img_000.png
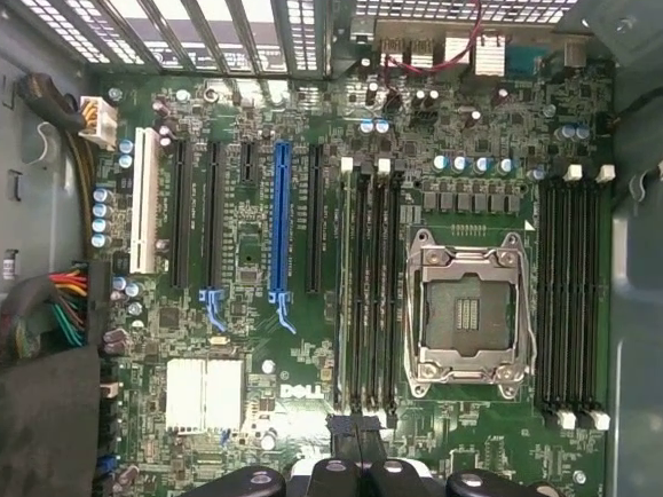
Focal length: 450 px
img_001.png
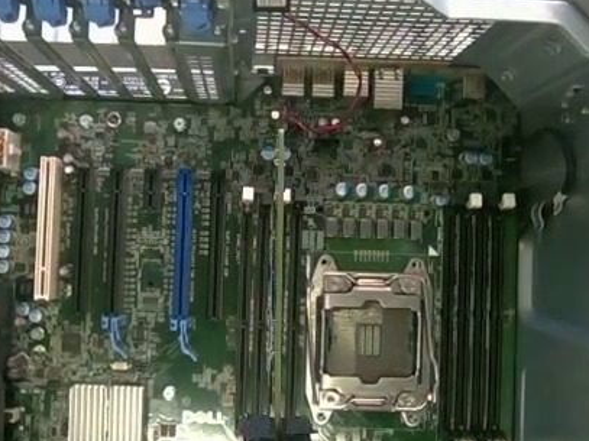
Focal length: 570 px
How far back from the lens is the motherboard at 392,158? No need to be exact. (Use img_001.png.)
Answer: about 36cm
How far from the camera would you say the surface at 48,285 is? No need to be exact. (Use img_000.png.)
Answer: about 22cm
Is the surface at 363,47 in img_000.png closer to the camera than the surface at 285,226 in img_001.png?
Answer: yes
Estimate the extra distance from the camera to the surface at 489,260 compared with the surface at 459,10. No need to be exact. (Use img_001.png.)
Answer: about 13cm
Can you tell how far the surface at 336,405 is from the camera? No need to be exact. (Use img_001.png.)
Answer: about 35cm
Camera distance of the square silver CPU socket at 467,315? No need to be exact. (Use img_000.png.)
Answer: about 28cm
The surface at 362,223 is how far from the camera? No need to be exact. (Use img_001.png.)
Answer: about 36cm
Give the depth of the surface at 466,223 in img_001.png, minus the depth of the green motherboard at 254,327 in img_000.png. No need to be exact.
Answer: 9cm
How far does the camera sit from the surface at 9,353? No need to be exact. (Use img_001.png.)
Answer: about 33cm
